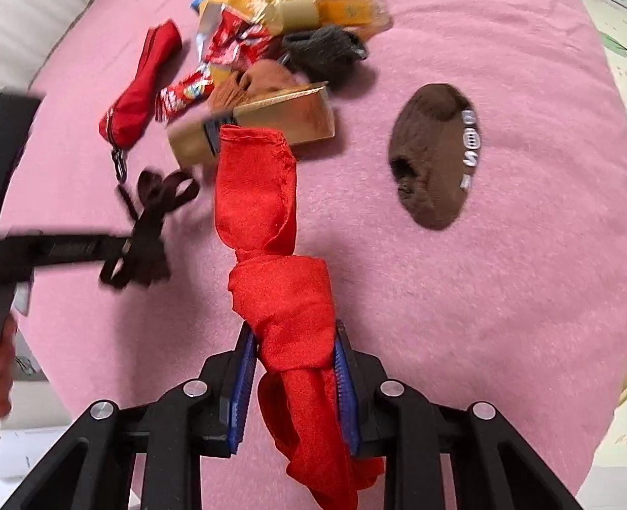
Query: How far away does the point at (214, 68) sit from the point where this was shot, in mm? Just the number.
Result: 238
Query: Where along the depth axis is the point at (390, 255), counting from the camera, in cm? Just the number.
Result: 18.5
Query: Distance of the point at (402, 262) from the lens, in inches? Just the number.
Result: 7.2
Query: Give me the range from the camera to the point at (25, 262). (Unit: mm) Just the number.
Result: 102
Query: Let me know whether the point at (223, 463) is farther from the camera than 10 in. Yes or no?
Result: no
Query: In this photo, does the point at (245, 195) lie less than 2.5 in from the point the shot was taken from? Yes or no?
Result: no
